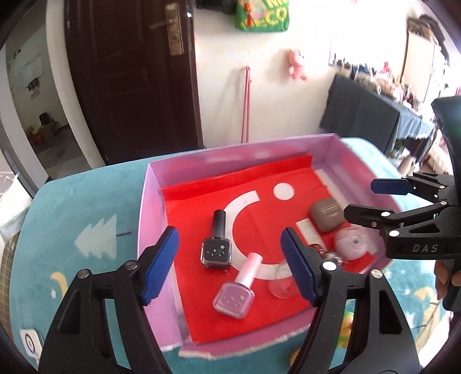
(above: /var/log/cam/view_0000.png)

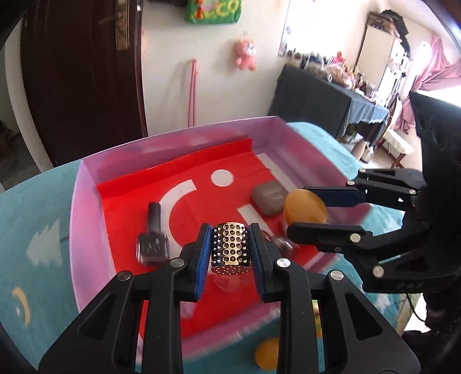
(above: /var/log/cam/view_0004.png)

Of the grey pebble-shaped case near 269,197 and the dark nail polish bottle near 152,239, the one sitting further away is the grey pebble-shaped case.
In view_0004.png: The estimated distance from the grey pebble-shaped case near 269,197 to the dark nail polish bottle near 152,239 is 15.0 cm.
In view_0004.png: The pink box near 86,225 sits 14.0 cm from the camera.
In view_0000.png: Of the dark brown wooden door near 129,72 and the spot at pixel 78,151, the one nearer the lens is the dark brown wooden door near 129,72.
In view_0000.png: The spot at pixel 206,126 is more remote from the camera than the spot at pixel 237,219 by 100.4 cm.
